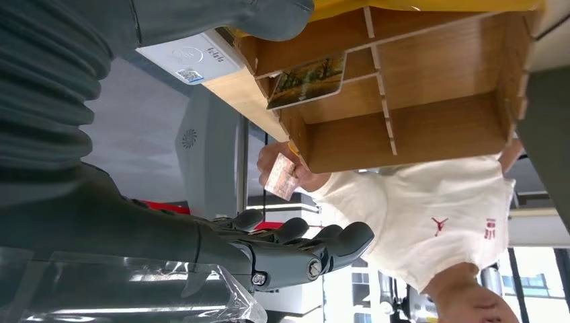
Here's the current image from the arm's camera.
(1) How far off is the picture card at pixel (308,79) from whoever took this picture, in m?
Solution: 0.199 m
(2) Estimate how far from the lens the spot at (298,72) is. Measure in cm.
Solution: 21.1 cm
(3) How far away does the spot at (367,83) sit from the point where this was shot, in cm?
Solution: 26.9 cm
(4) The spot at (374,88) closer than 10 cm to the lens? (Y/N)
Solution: N
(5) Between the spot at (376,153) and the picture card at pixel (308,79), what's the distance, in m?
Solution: 0.124 m
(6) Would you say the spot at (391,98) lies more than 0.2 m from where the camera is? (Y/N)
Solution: Y
